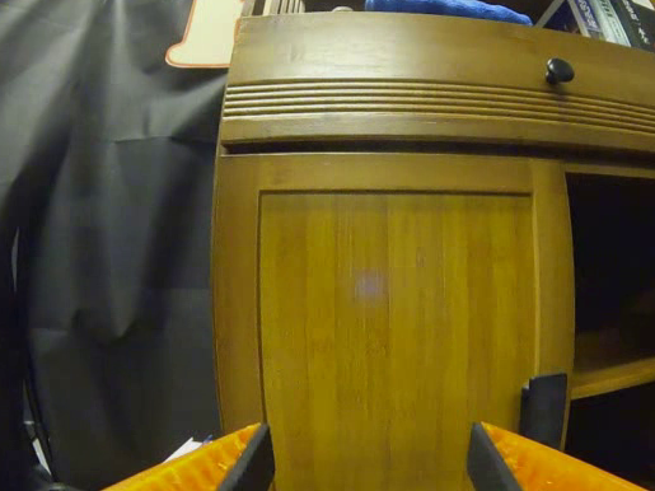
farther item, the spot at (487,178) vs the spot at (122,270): the spot at (122,270)
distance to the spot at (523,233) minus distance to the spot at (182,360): -0.354 m
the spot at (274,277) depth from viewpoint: 0.275 m
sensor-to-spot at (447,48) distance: 0.290 m
